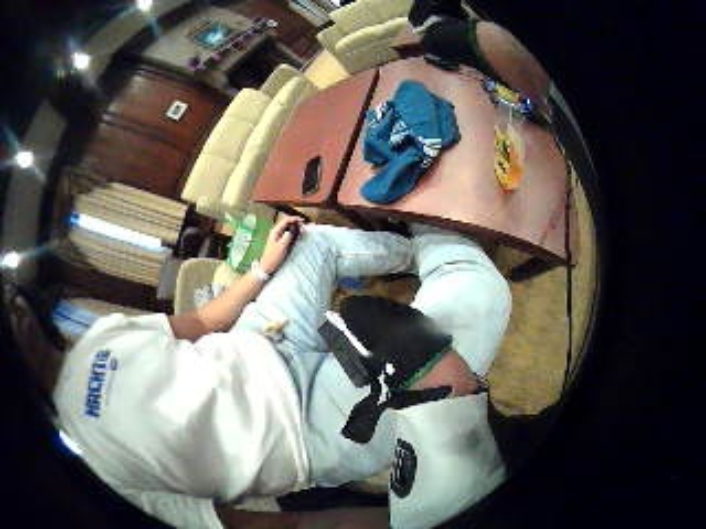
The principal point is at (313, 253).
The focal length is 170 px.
Give me the depth of the spot at pixel (x=208, y=294). I need it in m. 0.781 m
Find which of the spot at pixel (x=287, y=342) and the spot at pixel (x=239, y=126) lies farther from the camera. the spot at pixel (x=239, y=126)
How far from the camera would you say the spot at pixel (x=440, y=139) is? I need it in m. 0.261 m
What distance separates the spot at pixel (x=217, y=115) from the camera? I need it in m. 2.449 m
Which one is more in the foreground, the spot at pixel (x=369, y=133) or the spot at pixel (x=197, y=197)? the spot at pixel (x=369, y=133)
